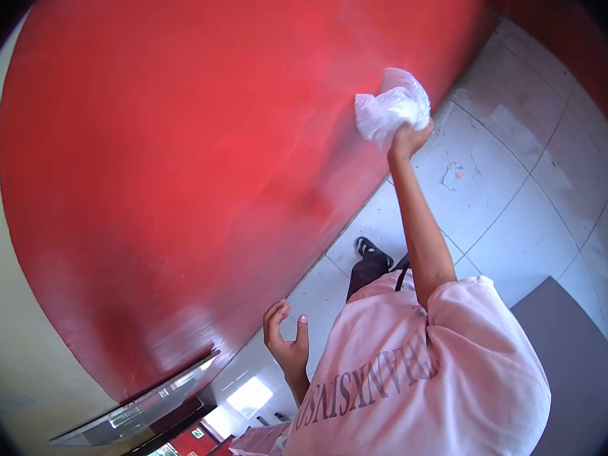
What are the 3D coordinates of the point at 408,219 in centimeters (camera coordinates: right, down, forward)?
(17.8, -1.6, 37.2)

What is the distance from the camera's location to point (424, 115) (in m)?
0.368

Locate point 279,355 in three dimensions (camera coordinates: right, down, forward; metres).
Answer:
(-0.041, 0.209, 0.345)

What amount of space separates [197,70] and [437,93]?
0.968 meters

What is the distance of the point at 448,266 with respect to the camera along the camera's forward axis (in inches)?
12.30

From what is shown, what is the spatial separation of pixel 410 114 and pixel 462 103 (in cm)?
91.7

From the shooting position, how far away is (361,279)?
750 millimetres

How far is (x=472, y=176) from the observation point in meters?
0.939

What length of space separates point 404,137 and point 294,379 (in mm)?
477

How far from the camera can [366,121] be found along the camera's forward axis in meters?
0.368

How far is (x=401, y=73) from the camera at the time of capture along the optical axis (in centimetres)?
35.7

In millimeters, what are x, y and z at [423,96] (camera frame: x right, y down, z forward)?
(229, -258, 359)

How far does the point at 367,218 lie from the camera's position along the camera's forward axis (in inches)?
50.21

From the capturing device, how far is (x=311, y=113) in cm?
35.2

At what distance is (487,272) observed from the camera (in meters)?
0.986

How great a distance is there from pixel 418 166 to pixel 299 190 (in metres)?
0.855

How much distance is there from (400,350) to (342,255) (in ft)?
3.861

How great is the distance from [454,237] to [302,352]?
1.060 m
